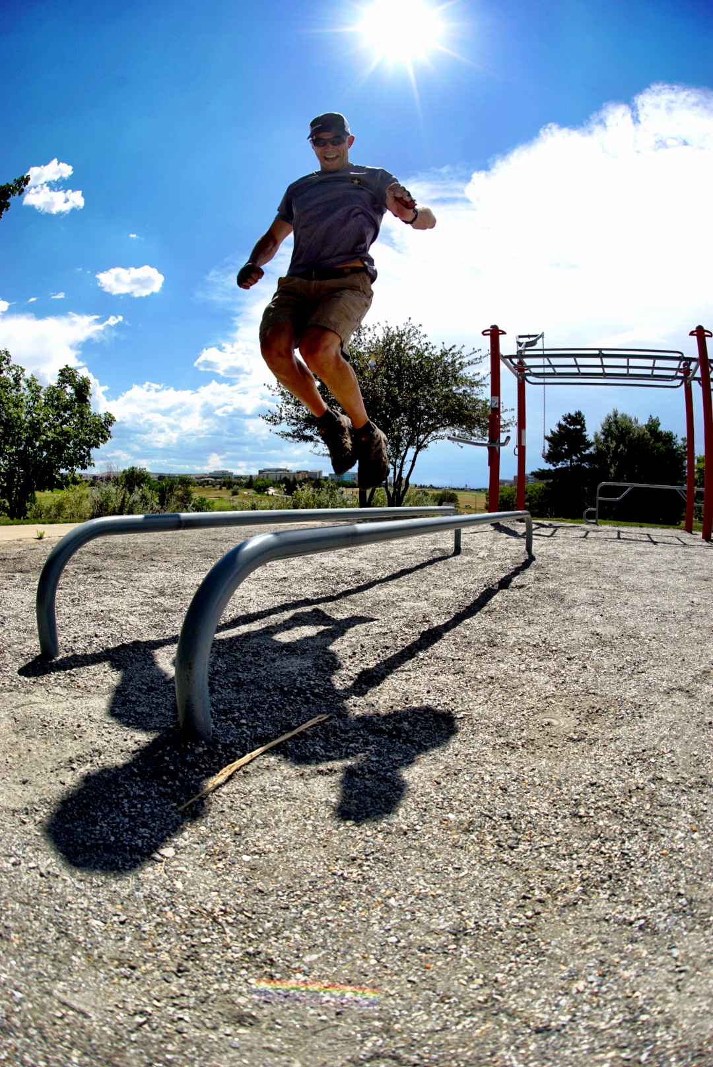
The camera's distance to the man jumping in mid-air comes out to 9.7ft.
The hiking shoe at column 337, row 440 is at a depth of 10.9ft.
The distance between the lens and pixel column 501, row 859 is 4.8ft.
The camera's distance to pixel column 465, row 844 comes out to 4.9ft.
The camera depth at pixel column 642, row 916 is 4.4ft.
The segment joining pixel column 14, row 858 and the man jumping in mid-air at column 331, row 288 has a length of 7.5ft.
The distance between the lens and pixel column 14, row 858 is 4.6ft.
